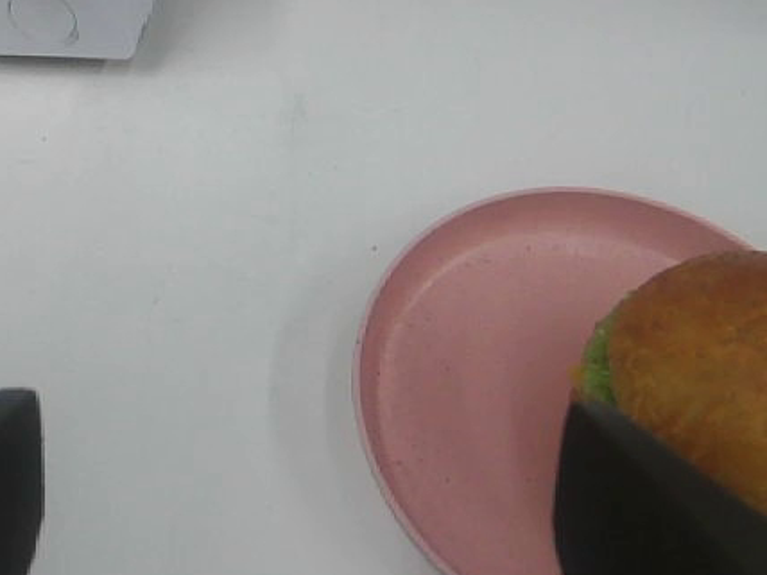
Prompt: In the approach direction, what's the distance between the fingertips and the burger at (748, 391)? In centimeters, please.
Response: Approximately 13.6 centimeters.

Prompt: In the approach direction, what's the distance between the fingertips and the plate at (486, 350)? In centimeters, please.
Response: Approximately 25.1 centimeters.

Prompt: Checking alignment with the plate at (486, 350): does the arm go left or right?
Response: Right.

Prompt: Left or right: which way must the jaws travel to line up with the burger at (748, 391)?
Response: Right.

